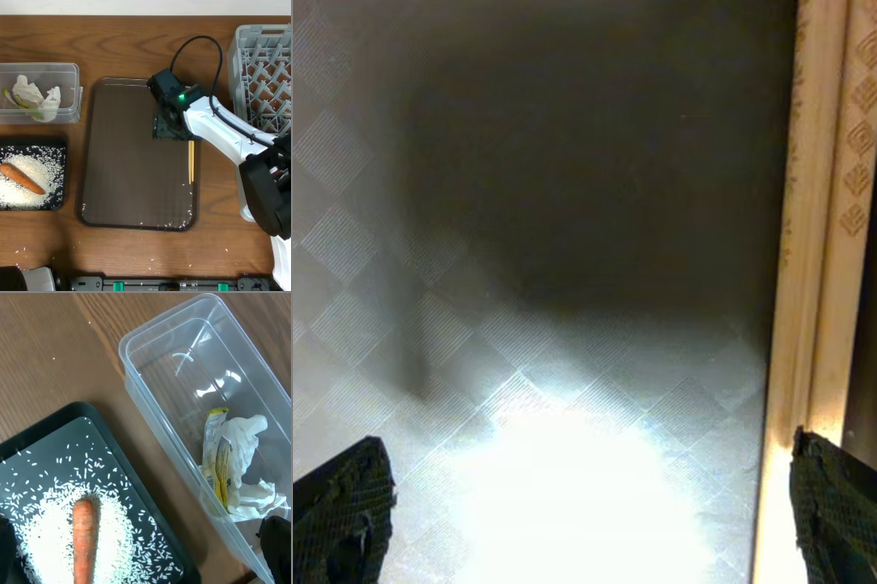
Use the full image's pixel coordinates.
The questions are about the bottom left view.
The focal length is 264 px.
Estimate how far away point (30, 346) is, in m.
0.35
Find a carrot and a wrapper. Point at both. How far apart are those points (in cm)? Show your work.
Carrot: pixel (84, 544), depth: about 31.4 cm
Wrapper: pixel (219, 458), depth: about 30.0 cm
Offset across the image: about 18.8 cm
Depth offset = 31.4 - 30.0 = 1.4 cm
Total distance = sqrt(offset across the image^2 + depth offset^2) = sqrt(18.8^2 + 1.4^2) = 18.9 cm
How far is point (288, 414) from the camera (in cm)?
29.3
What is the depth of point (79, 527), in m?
0.31
